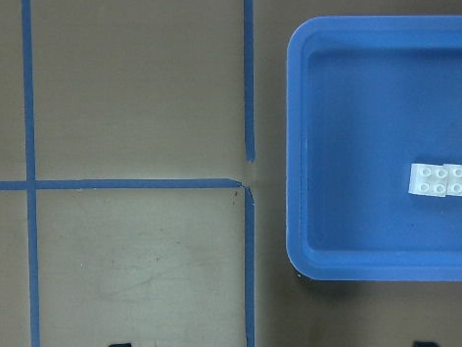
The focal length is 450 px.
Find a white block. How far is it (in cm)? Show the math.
Location: (429, 177)
Endpoints: (410, 178), (447, 182)
Span in the image = √((447 - 410)² + (182 - 178)²) = 37 px
Real span ≈ 3.7 cm
Depth = focal length × real span / span in the image = 450 × 3.7 / 37 = 45.0 cm
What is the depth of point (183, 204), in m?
0.496
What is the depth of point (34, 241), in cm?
50.3
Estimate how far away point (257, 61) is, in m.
0.485
